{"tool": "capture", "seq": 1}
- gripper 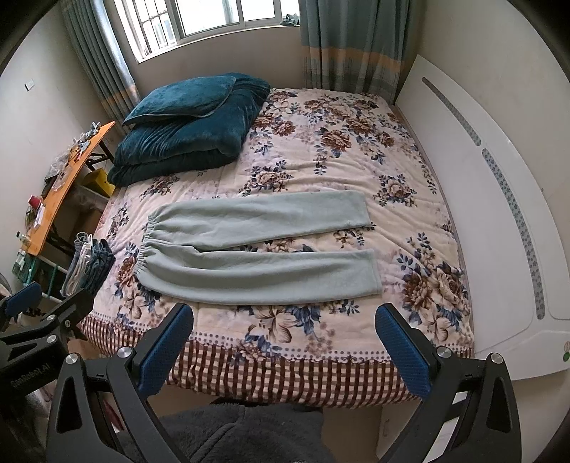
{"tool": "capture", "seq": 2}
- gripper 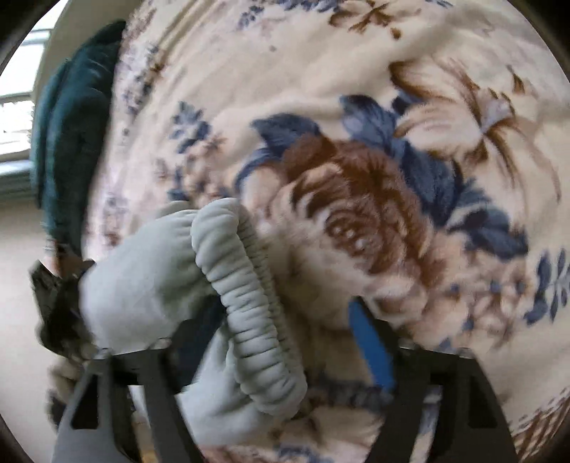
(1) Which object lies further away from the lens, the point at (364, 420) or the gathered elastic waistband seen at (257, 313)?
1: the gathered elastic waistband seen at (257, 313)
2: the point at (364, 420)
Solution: 2
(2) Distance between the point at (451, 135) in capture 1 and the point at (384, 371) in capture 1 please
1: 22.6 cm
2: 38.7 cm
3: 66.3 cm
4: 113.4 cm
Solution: 4
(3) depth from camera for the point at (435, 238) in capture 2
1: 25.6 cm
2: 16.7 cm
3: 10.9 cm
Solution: 3
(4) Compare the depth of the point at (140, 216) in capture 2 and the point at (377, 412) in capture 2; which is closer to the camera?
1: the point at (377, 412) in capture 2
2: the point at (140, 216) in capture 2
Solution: 1
